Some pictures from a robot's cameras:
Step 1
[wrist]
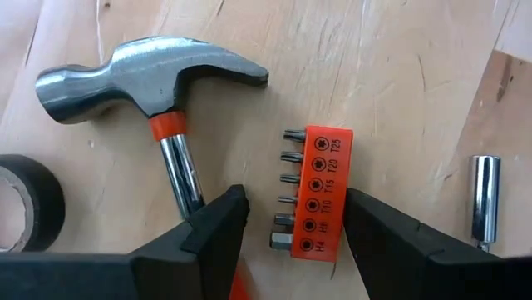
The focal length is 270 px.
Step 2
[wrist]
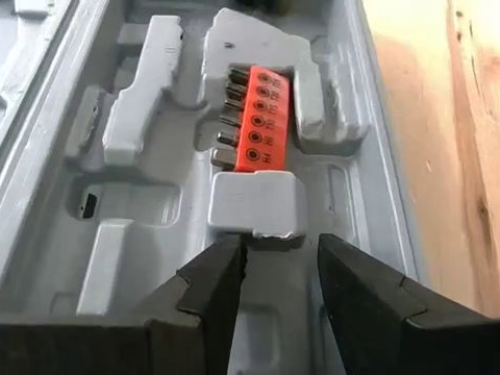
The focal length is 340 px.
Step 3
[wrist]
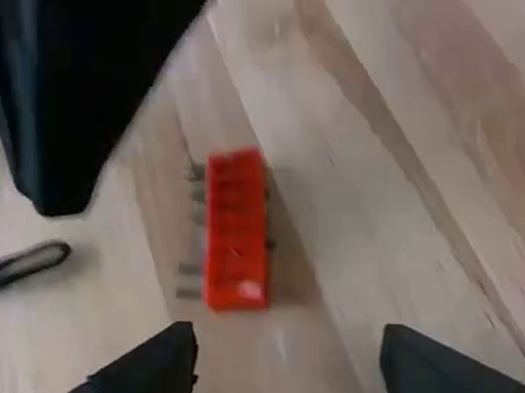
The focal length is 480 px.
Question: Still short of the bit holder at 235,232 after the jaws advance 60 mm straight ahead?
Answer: no

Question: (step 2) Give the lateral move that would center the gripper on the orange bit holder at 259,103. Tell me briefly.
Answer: Probably 5 mm left.

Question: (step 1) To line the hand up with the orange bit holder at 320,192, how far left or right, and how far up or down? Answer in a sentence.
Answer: Shift it 8 mm right and 11 mm up.

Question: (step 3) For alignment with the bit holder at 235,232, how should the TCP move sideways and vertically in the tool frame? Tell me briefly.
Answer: 15 mm left and 17 mm up, roughly.

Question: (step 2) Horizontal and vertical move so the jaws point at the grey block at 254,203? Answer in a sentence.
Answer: Jog 7 mm left and 12 mm up.

